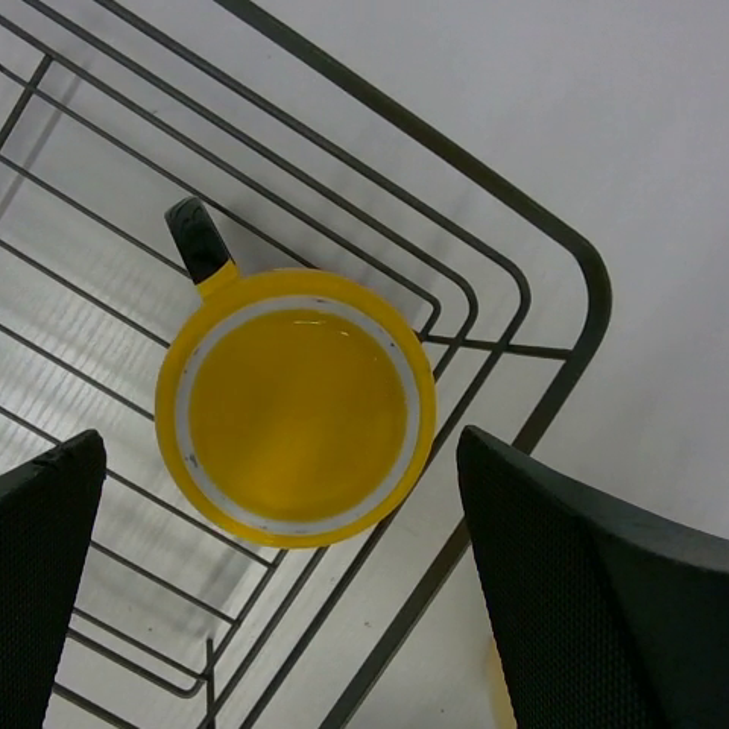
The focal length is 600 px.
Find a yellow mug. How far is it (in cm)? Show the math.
Position in the image: (296, 403)
Edge pixels: (287, 549), (303, 268)
Size in the image = sqrt((303 - 287)**2 + (549 - 268)**2) = 281 px
Physical size ~ 8.1 cm
Depth = focal length * physical size / size in the image = 600 * 8.1 / 281 = 17.3 cm
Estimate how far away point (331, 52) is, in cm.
26.3
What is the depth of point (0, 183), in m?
0.258
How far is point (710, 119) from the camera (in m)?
0.275
